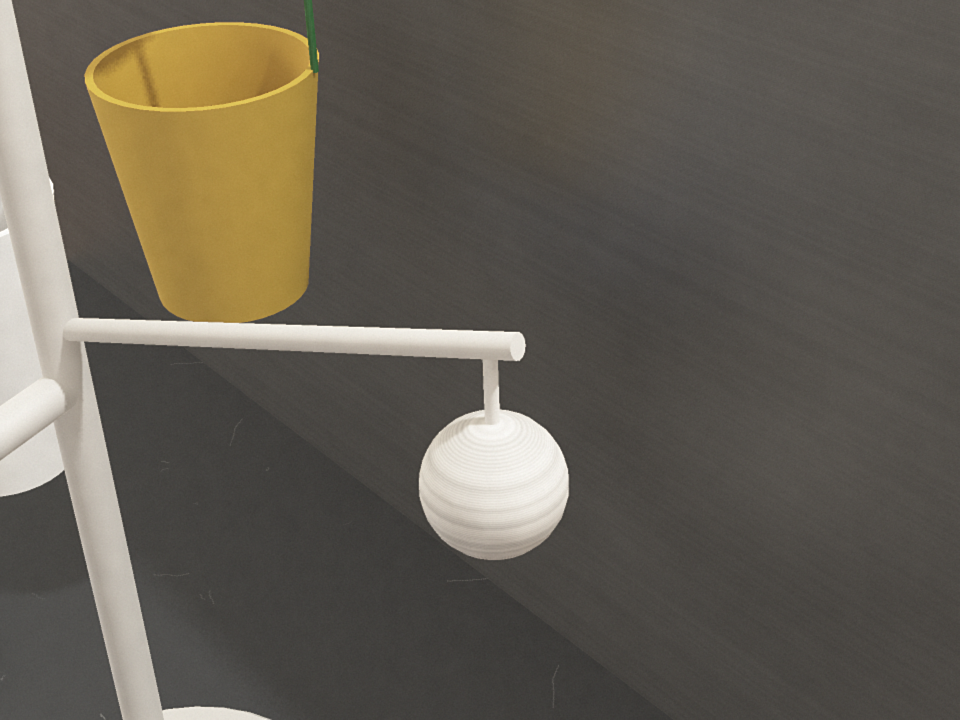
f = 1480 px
**Question:** Which has the lower depth value, the spot at x=100, y=362 or the ball near x=493, y=485?
**Answer:** The ball near x=493, y=485

**Question:** The cup near x=215, y=162 is less than 100 cm from camera, true?
**Answer:** Yes

**Question:** Quick check: how far is the spot at x=155, y=252 from the ball near x=493, y=485? Round it.
**Answer:** About 24 cm

**Question:** The spot at x=290, y=253 is how far from the camera? Round it.
**Answer:** About 57 cm

**Question:** From the camera, how far is the spot at x=155, y=252? Round it.
**Answer:** About 57 cm

**Question:** What is the depth value of the spot at x=906, y=404? Round it.
**Answer:** About 47 cm

**Question:** Give me the range from the camera to the spot at x=207, y=208. Round it.
**Answer:** About 54 cm

